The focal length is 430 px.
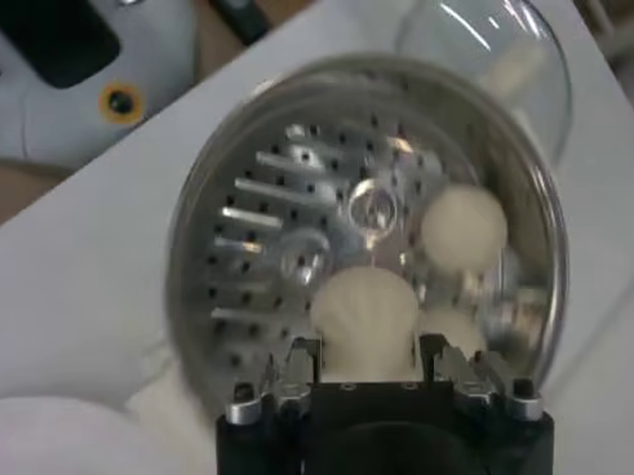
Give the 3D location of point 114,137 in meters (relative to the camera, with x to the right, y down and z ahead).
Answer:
(-0.420, -0.208, 0.927)

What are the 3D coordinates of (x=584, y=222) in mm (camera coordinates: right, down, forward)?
(358, -20, 544)

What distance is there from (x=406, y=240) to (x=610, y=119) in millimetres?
433

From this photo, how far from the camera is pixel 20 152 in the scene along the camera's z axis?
903 mm

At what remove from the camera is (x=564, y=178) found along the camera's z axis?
542mm

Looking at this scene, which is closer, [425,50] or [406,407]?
[406,407]

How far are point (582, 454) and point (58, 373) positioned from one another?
0.549 metres

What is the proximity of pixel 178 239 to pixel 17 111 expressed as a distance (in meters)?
0.838

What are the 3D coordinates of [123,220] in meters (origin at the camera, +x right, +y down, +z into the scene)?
(-0.191, -0.017, 0.439)

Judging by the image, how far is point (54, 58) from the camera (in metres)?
0.869

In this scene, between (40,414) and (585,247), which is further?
(585,247)

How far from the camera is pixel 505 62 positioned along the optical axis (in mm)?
511

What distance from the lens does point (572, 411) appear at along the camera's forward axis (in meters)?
0.496

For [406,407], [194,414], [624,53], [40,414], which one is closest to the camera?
[406,407]

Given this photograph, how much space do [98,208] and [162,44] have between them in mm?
654

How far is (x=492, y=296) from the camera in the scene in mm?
359

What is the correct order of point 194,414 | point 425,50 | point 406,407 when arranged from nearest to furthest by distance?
1. point 406,407
2. point 194,414
3. point 425,50

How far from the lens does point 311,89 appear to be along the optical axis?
0.308 m

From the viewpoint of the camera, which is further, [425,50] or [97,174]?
[425,50]

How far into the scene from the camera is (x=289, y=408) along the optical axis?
0.148 metres

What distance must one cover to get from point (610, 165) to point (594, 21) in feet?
0.806

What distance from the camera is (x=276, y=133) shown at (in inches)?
12.89

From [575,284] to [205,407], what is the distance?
49.4cm
